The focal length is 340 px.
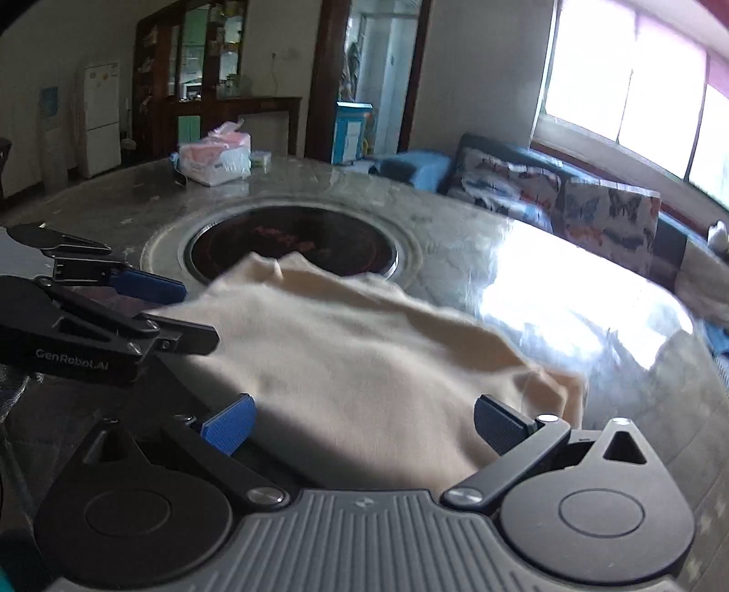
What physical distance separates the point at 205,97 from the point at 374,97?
2.28 metres

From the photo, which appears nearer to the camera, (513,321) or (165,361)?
(165,361)

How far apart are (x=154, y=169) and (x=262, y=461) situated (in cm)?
70.6

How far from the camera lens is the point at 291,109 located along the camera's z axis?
224.5 cm

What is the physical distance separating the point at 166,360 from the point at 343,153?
3.54 m

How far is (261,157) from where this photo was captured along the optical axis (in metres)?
0.63

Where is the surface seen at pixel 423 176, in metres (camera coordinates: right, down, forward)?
(0.271, -0.641, 1.448)

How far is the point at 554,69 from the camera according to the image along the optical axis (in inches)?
71.78

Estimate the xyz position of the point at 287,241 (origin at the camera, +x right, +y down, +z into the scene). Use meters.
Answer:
(-0.087, -0.083, 0.369)

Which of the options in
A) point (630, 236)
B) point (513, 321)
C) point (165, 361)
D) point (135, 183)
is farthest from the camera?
point (630, 236)

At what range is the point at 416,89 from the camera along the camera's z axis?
1.84m

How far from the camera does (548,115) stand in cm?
203.9

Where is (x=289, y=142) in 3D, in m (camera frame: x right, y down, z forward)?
(-0.602, -1.382, 2.415)

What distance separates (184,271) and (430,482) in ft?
0.94

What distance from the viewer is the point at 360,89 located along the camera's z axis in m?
3.71

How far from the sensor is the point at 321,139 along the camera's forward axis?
8.077 feet

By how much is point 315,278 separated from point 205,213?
257 mm

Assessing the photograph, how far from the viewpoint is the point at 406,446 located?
0.490ft

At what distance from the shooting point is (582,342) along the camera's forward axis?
0.28 m

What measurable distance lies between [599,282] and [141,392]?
0.55 metres

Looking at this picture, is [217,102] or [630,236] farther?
[217,102]

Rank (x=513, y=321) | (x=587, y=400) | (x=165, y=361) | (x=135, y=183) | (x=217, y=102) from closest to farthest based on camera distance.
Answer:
(x=165, y=361)
(x=587, y=400)
(x=513, y=321)
(x=135, y=183)
(x=217, y=102)

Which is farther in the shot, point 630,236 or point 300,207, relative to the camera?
point 630,236
